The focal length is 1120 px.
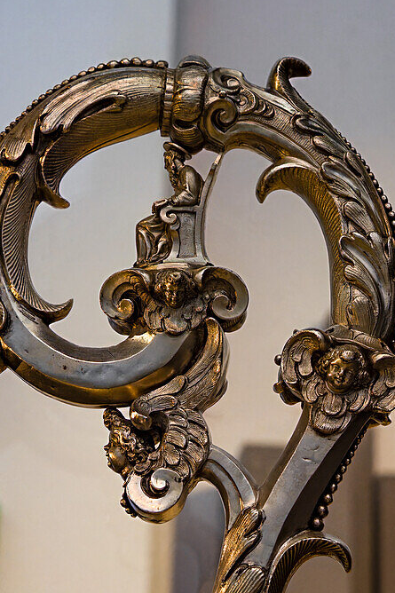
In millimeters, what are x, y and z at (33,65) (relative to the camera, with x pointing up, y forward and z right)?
(242, 1192, -173)

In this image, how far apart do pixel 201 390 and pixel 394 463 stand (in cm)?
52

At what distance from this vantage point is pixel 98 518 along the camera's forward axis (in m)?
1.08

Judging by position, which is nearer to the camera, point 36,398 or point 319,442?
point 319,442

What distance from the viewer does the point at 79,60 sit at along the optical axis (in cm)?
120

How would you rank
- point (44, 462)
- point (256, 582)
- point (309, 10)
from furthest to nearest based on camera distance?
point (309, 10) > point (44, 462) > point (256, 582)

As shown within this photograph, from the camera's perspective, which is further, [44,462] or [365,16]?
[365,16]

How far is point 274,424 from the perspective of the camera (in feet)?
3.80

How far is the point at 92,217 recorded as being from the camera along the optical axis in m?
1.16

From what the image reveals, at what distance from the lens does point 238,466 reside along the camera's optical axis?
706 mm

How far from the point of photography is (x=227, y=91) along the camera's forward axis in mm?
779

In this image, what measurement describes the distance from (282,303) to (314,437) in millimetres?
497

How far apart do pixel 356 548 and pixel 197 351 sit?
0.48 metres

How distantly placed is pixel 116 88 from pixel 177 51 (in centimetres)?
50

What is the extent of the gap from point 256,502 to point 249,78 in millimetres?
676

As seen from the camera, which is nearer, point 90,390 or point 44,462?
point 90,390

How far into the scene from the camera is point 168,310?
713 millimetres

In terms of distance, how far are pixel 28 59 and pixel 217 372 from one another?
0.60 m

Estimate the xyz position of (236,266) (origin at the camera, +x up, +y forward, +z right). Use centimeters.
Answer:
(3, 120, 4)

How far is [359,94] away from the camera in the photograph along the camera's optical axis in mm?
1285

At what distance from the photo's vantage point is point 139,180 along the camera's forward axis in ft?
3.86

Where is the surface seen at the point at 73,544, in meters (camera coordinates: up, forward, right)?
(-0.24, 1.07, -0.12)

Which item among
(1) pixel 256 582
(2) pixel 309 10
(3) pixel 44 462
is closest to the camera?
(1) pixel 256 582
